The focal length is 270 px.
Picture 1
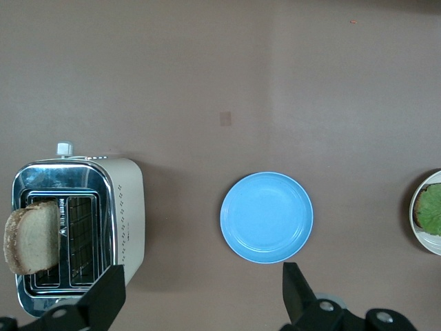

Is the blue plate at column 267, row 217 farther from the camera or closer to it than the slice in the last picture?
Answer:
farther
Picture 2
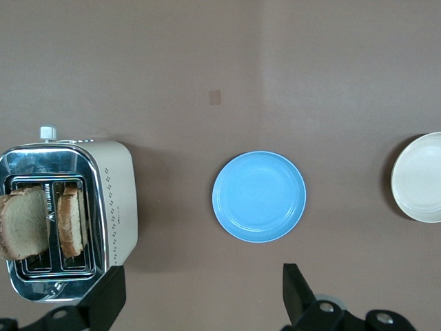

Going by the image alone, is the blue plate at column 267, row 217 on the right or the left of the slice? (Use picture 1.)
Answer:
right
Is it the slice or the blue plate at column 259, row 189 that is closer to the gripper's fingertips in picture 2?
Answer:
slice
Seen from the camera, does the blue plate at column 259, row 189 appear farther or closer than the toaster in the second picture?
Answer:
farther
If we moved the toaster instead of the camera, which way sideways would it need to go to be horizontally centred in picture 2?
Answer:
right
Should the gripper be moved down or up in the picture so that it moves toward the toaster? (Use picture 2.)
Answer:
up
